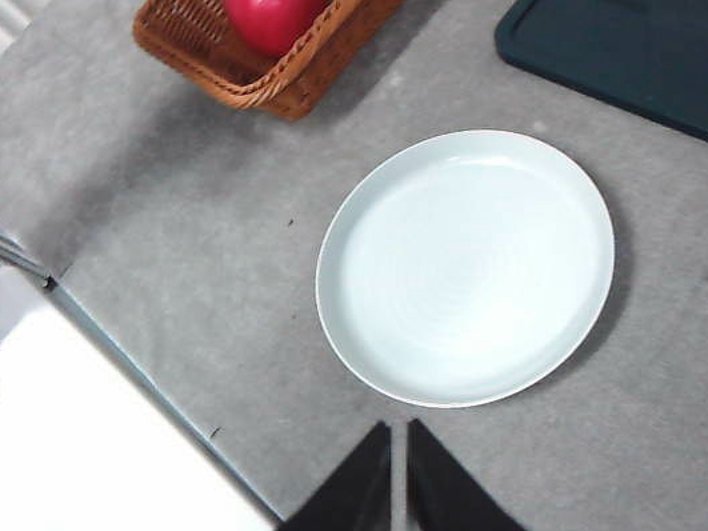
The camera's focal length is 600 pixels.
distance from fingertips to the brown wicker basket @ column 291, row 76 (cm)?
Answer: Approximately 35.6 cm.
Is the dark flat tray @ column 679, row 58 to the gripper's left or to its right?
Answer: Right.
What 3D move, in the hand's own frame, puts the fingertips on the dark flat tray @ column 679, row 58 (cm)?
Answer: Right by 17.9 cm, then up by 7.4 cm, then forward by 30.7 cm.
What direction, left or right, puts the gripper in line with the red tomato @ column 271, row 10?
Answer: Left.
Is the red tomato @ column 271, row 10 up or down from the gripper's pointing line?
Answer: Up.
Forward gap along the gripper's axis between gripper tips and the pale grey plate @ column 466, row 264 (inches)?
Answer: Approximately 10.1 in.
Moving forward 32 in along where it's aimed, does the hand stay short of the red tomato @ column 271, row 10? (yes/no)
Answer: No.
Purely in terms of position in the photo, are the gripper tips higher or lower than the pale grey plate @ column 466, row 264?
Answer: Lower.
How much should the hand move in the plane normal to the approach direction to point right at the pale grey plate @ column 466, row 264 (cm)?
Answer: Right by 4.4 cm, then down by 4.7 cm.
